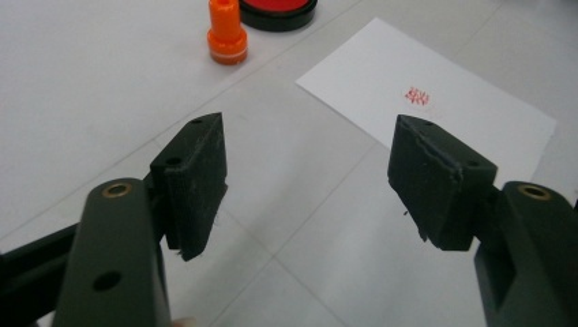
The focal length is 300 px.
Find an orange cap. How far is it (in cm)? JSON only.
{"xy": [228, 34], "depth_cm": 18.2}
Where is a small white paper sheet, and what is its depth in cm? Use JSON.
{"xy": [383, 78], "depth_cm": 20.6}
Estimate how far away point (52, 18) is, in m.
0.200
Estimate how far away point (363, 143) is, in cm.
17.6
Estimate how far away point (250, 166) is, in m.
0.159
